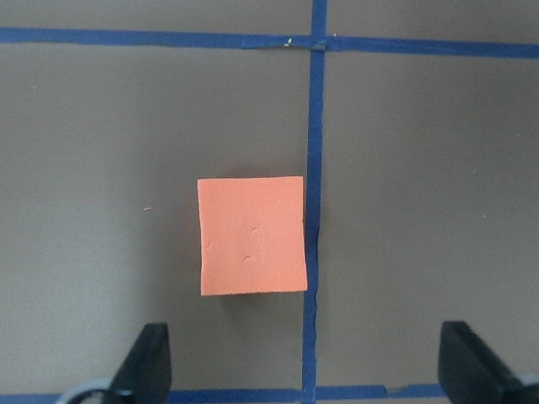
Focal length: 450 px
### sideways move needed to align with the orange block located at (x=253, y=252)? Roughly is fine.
left: 2 centimetres

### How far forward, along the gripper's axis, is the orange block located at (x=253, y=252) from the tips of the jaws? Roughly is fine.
about 9 centimetres

